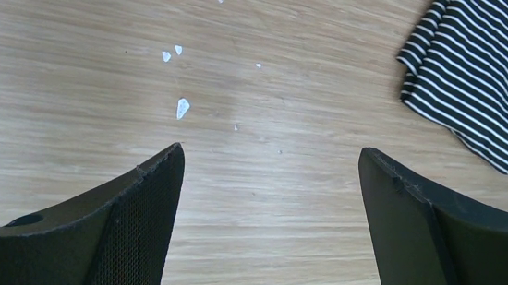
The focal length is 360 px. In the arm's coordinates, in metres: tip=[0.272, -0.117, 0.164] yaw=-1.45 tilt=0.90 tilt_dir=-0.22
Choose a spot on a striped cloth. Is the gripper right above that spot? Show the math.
Striped cloth: at (486, 56)
Going straight down, the gripper lands at: (202, 123)
Gap right in the picture ≈ 0.297 m
Gap up in the picture ≈ 0.062 m
Picture right, in the arm's axes = (cos(yaw), sin(yaw)) = (cos(-1.45), sin(-1.45)) = (0.121, -0.993)
Picture up, in the arm's axes = (-sin(yaw), cos(yaw)) = (0.993, 0.121)
Move = gap right × picture right + gap up × picture up = 0.297 × (0.121, -0.993) + 0.062 × (0.993, 0.121) = (0.098, -0.287) m
New position = tip + move = (0.272, -0.117) + (0.098, -0.287) = (0.370, -0.404) m
Length of the move = √(0.098² + (-0.287)²) = 0.303 m
Lined up (within 0.02 m)? 0.303 ≥ 0.02, so no
